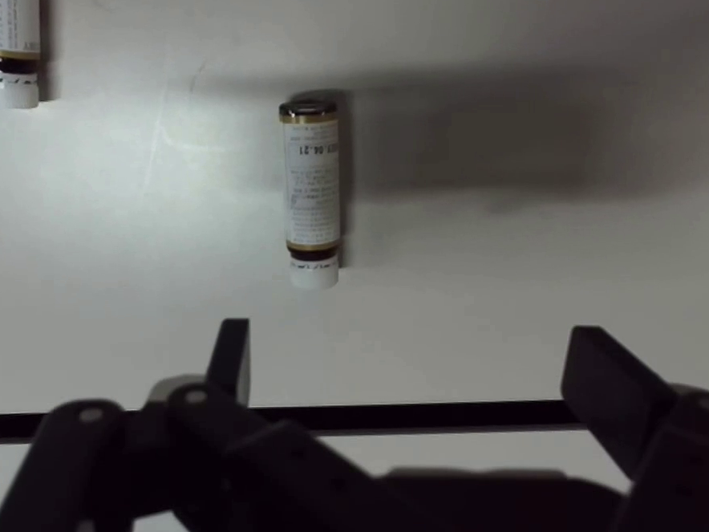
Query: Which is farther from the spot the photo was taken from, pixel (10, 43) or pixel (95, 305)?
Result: Pixel (95, 305)
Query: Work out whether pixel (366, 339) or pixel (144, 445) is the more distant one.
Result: Pixel (366, 339)
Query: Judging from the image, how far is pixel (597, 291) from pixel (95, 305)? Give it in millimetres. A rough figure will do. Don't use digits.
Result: Two hundred forty-one millimetres
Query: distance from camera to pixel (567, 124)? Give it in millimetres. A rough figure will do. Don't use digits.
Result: Two hundred sixty-one millimetres
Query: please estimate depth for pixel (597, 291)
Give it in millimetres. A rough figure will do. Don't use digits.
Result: Two hundred ninety millimetres
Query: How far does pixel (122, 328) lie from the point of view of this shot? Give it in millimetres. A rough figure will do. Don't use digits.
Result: Two hundred eighty-two millimetres
